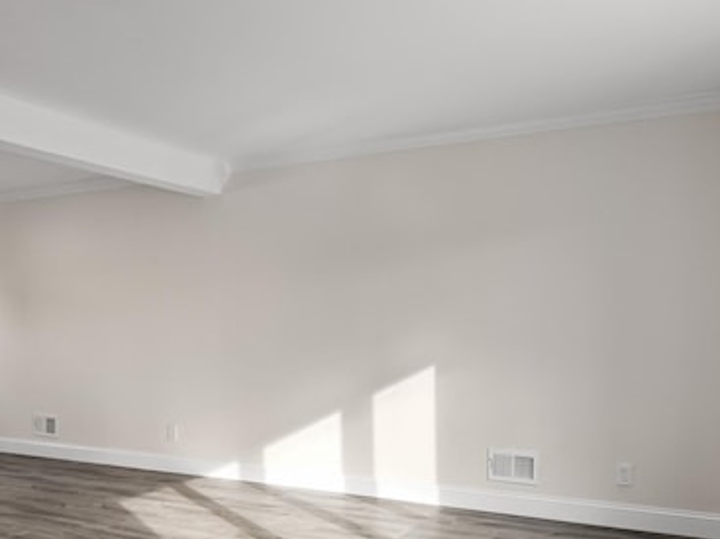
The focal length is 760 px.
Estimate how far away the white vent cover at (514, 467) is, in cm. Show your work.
Edge pixels: (487, 465), (536, 468)
Real span ≈ 31.5 cm
Span in the image = √((536 − 487)² + (468 − 465)²) = 49 px
Distance = focal length × real span / span in the image = 760 × 31.5 / 49 = 488.6 cm
